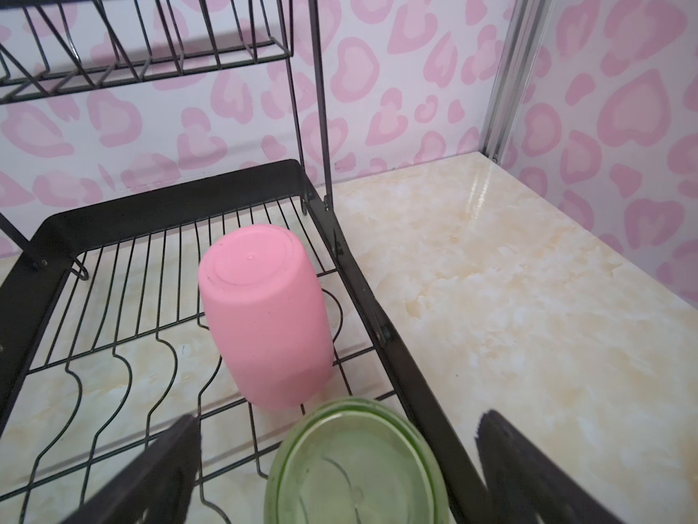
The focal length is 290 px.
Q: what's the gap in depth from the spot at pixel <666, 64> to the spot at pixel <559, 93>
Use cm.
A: 10.4 cm
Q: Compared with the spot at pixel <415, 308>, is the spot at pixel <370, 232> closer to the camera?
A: nope
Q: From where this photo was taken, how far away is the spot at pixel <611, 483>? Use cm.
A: 19.4 cm
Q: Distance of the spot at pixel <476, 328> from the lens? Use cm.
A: 27.4 cm
